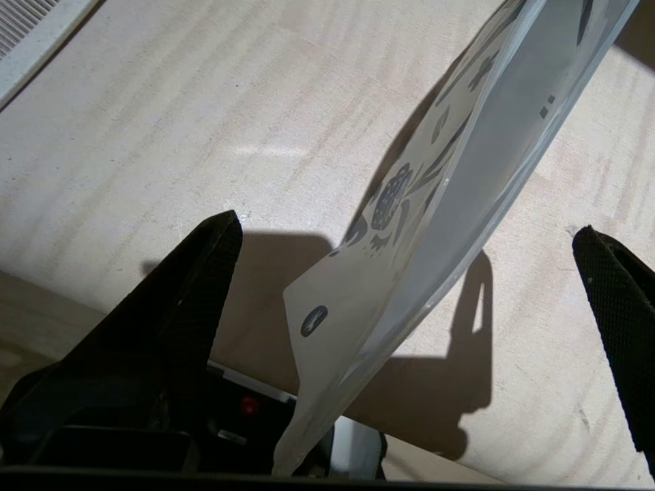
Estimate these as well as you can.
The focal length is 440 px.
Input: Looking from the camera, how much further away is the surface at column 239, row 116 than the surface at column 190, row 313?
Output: ~85 mm
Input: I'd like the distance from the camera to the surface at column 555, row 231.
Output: ~184 mm
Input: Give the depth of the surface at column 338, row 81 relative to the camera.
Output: ~179 mm
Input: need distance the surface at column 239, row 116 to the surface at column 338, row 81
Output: ~42 mm
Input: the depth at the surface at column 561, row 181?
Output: ~186 mm
